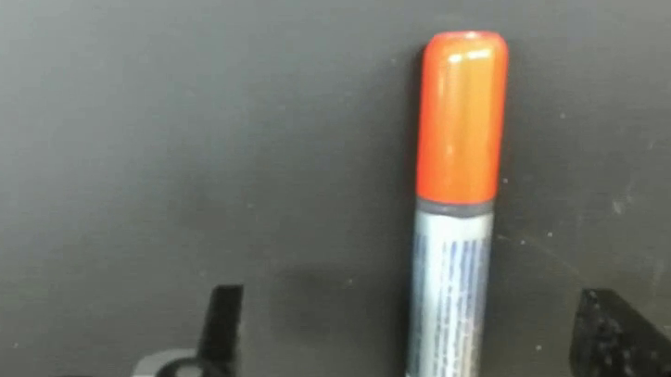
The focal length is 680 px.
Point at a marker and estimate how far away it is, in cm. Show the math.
Location: (454, 274)
Edge pixels: (412, 245), (490, 250)
Size in pixels = √((490 - 412)² + (250 - 245)²) = 78 px
Real size ≈ 1.8 cm
Depth = focal length × real size / size in pixels = 680 × 1.8 / 78 = 15.7 cm
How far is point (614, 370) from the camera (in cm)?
14.4
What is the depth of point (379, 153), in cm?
16.6
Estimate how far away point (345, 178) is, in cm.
16.8
